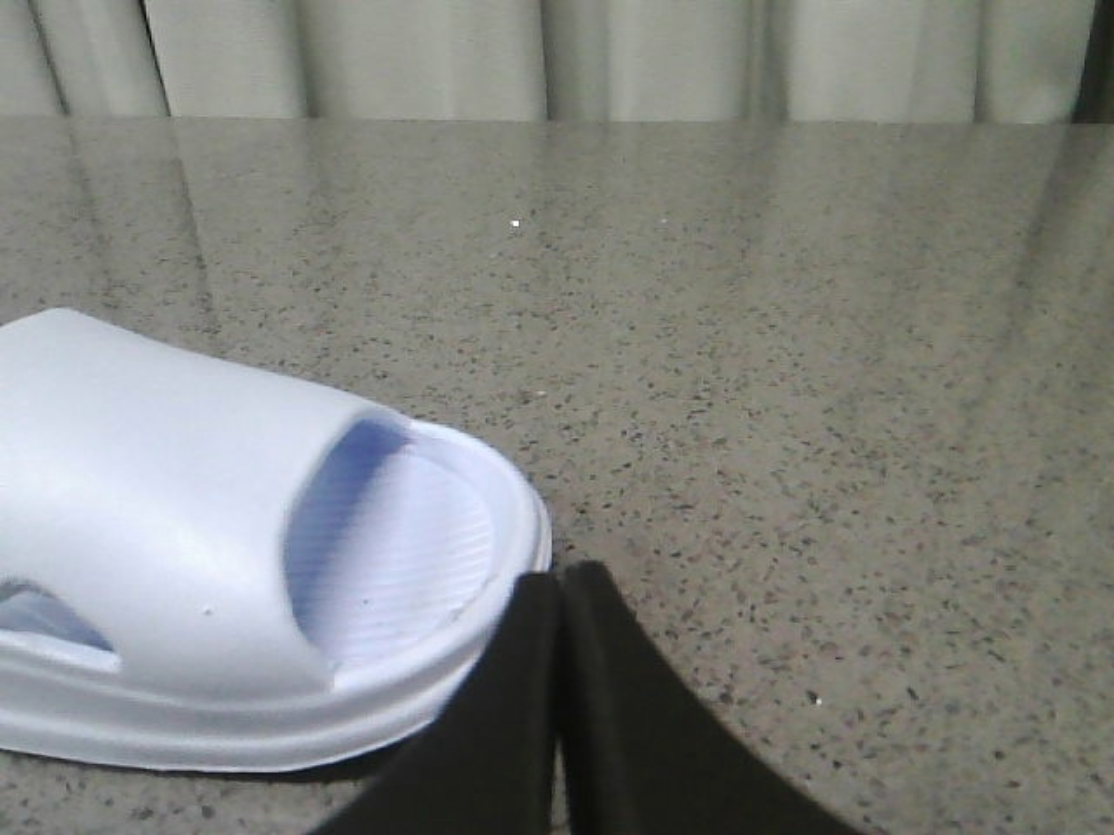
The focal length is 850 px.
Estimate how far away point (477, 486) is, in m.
0.201
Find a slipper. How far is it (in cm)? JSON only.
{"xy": [261, 566], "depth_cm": 15.2}
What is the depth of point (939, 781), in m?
0.160
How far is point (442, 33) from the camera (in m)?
0.565
